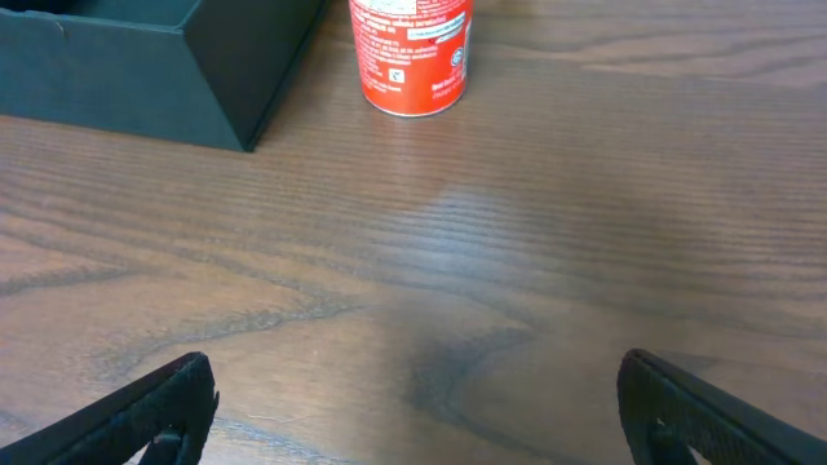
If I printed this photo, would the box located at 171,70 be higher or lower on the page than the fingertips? higher
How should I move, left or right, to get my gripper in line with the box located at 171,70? left
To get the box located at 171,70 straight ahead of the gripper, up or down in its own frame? up
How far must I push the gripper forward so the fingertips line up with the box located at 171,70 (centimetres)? 13.3 cm
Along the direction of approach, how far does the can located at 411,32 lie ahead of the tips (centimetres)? 15.3 cm
